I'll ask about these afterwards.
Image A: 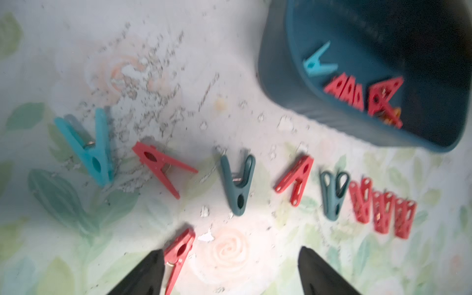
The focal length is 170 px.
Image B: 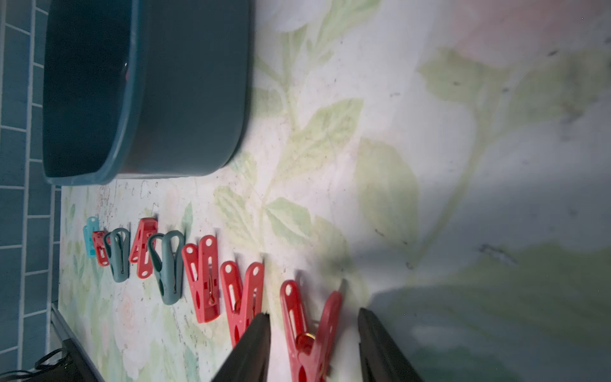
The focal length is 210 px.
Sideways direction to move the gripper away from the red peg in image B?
right
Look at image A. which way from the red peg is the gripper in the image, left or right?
left
